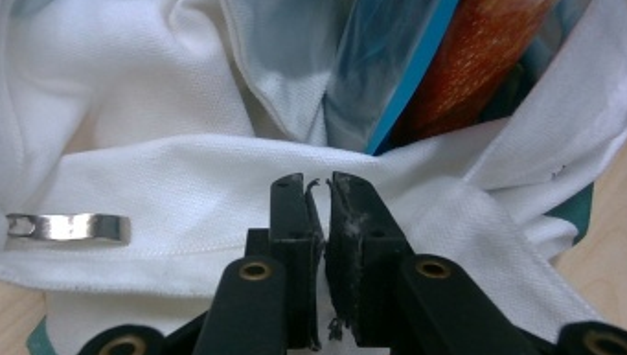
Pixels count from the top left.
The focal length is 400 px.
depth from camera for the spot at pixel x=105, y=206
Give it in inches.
I'd say 4.8 in.
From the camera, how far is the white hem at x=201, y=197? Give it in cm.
It's 12.0 cm away.
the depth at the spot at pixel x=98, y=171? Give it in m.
Maybe 0.123 m.
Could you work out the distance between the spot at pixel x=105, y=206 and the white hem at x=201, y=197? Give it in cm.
roughly 3.2 cm
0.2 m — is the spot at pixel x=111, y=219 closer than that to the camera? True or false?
true
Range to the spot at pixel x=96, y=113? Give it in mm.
It's about 143 mm away.
